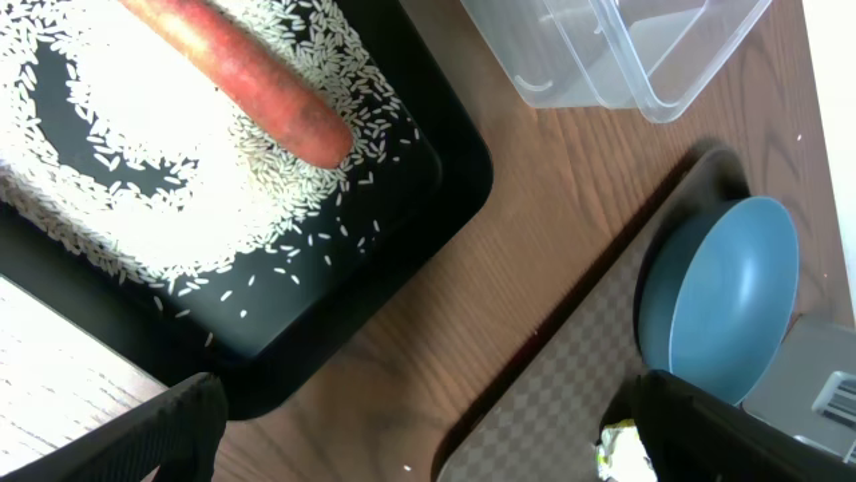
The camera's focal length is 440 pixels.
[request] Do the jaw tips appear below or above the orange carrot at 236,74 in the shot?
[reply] In the shot, the jaw tips are below the orange carrot at 236,74.
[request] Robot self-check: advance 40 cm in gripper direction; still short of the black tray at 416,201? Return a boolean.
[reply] False
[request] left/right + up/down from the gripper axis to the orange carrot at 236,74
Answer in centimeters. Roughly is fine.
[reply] Aligning the claw with the orange carrot at 236,74 in the gripper's own frame takes 8 cm left and 6 cm up.
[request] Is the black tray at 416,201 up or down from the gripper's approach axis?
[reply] To aim directly at the black tray at 416,201, the end effector must shift, in its own frame, down.
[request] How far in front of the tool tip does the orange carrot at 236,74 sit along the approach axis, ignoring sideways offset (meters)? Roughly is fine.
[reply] Roughly 0.12 m.
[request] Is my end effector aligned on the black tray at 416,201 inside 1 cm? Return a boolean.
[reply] False
